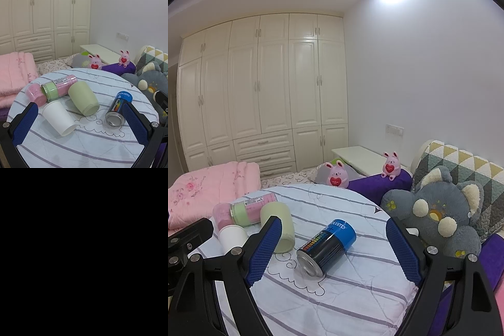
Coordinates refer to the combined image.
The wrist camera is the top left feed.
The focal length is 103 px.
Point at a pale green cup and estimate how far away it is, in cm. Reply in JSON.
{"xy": [83, 97], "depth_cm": 30.7}
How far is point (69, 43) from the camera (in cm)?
206.8
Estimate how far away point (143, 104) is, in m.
0.338
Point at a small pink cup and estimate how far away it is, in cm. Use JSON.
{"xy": [35, 93], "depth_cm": 31.7}
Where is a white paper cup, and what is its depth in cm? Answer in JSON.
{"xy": [58, 117], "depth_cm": 24.2}
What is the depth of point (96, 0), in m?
1.600
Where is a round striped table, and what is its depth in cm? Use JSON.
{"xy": [78, 151], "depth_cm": 20.4}
